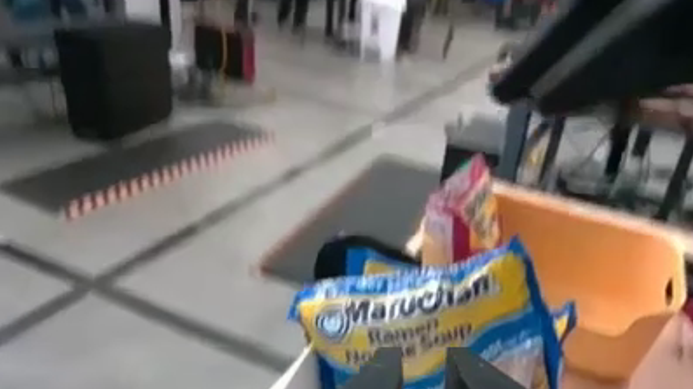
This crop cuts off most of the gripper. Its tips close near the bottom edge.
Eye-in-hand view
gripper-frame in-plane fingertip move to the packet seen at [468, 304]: right 3.6 cm / down 5.7 cm
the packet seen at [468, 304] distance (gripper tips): 18.1 cm
